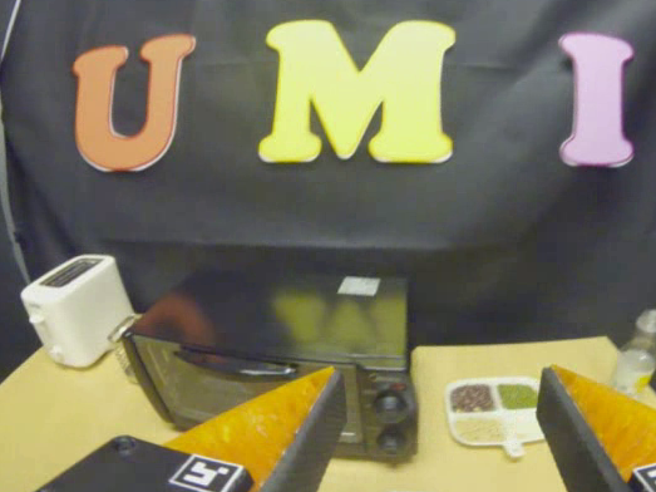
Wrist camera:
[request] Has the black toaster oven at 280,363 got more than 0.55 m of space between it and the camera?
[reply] no
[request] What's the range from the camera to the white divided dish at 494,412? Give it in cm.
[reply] It's 50.2 cm away.
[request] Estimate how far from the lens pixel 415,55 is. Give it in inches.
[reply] Depth: 25.9 in.
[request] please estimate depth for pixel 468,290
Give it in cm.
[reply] Looks like 75.4 cm.
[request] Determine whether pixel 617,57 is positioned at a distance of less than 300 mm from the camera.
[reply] no
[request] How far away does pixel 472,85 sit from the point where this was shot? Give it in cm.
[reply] 65.3 cm or so.
